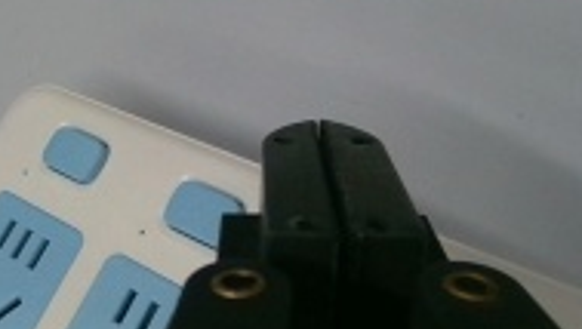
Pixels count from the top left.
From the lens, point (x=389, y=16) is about 19 centimetres away.
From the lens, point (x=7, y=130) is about 18 centimetres away.
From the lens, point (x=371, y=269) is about 8 centimetres away.
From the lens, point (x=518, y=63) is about 17 centimetres away.
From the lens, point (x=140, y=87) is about 21 centimetres away.
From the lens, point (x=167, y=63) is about 21 centimetres away.
